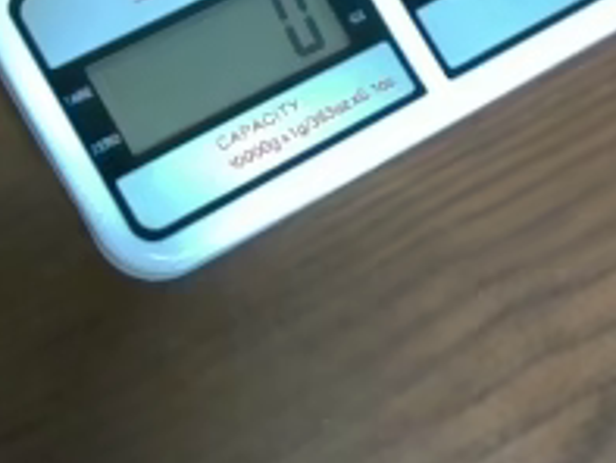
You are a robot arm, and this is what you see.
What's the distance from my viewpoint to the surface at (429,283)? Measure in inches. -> approximately 8.4 in
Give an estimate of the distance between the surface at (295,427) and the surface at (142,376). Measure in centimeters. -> approximately 3.2 cm
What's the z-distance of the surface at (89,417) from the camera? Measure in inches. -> approximately 7.6 in
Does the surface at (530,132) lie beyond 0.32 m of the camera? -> nope
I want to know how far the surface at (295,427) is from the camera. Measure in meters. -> approximately 0.201 m
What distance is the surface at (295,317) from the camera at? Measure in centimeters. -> approximately 20.7 cm
